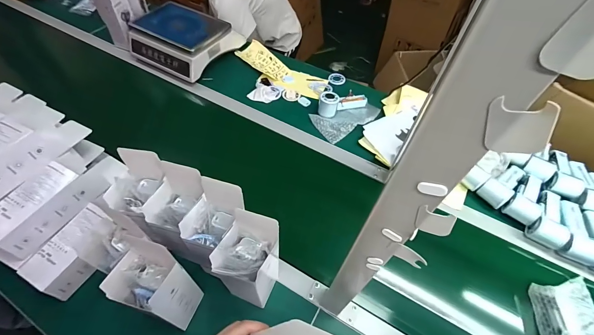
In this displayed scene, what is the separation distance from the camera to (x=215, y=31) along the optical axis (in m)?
0.917

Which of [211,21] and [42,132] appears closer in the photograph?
[42,132]

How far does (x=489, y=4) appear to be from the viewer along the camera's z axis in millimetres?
110

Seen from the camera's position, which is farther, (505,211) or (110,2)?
(110,2)

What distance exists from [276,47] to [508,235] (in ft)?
4.171

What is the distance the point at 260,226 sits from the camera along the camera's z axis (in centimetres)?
44.8

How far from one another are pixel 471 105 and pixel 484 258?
84.7 centimetres

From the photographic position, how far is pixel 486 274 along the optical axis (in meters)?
0.803

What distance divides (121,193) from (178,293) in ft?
0.655

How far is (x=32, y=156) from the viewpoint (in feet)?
1.774

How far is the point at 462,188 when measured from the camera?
29.47 inches

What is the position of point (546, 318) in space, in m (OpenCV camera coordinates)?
(0.477, 0.289, 0.555)

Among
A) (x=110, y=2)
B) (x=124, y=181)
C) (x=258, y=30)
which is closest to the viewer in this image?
(x=124, y=181)

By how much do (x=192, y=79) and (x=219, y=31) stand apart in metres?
0.177

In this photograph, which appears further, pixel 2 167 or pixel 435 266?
pixel 435 266

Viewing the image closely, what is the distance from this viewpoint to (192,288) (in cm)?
50.4

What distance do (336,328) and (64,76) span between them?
182.4 cm

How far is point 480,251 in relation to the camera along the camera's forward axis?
81.5cm

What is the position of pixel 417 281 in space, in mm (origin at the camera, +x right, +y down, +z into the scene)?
(415, 393, 996)

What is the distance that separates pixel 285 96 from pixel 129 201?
558 millimetres

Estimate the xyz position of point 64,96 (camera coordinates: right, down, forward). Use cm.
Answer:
(-129.3, -39.5, 159.3)

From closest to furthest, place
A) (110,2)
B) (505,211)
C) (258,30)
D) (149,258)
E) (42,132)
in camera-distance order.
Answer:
1. (149,258)
2. (42,132)
3. (505,211)
4. (110,2)
5. (258,30)

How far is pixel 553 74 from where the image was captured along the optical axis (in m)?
0.116
